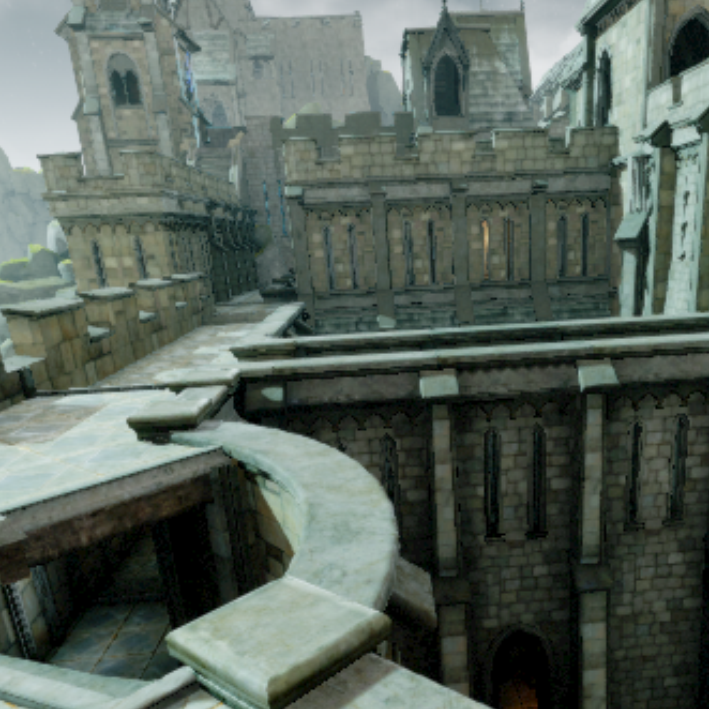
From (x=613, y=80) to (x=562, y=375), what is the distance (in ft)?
63.2

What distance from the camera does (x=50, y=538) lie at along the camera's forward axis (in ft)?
24.6

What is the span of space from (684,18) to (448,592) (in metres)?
21.9

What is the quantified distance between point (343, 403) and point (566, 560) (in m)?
6.23

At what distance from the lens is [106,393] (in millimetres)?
13676

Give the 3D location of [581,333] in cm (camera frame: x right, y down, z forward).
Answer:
(570, -48, 1689)

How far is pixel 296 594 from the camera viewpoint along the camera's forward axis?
4258 mm

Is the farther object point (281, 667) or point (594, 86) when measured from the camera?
point (594, 86)

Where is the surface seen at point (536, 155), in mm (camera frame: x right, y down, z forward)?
(7338, -7619, 28253)

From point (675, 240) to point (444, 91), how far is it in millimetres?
34794

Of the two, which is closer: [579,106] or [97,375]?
[97,375]

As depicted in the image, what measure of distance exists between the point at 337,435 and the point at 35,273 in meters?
47.2

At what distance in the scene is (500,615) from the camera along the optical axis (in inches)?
584

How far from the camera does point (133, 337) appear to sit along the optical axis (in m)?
19.9

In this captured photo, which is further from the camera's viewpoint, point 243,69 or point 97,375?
point 243,69

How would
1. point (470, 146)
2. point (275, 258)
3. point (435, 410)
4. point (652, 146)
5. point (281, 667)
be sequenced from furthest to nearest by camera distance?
point (275, 258)
point (470, 146)
point (652, 146)
point (435, 410)
point (281, 667)

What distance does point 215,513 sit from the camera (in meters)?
8.90

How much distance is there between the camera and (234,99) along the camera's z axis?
7743cm

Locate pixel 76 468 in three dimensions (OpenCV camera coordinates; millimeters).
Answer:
(-3402, 1484, 8902)

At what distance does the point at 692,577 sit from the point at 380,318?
54.8 ft

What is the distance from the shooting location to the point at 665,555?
14.6m

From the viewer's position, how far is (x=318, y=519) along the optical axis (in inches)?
242

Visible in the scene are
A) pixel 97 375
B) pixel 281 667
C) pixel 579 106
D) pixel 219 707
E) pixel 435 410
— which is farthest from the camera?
pixel 579 106
